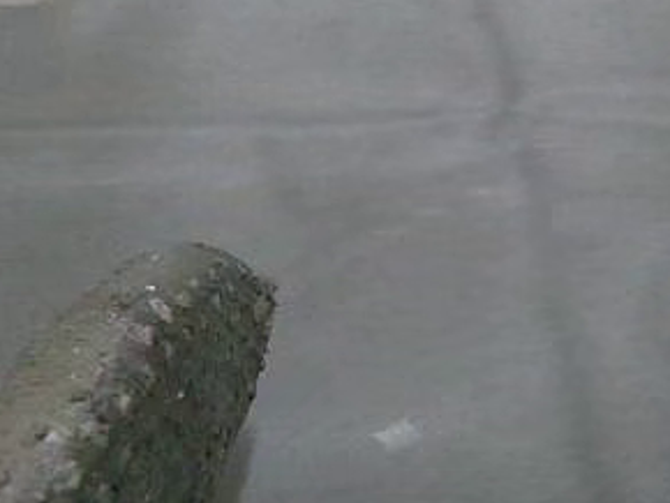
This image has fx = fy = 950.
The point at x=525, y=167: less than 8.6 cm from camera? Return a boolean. false
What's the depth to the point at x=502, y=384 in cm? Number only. 14.1
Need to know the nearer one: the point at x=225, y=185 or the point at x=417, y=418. point at x=417, y=418
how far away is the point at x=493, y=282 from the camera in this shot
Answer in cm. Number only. 15.2
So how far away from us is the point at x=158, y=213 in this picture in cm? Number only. 16.2
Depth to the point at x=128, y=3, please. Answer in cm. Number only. 19.3
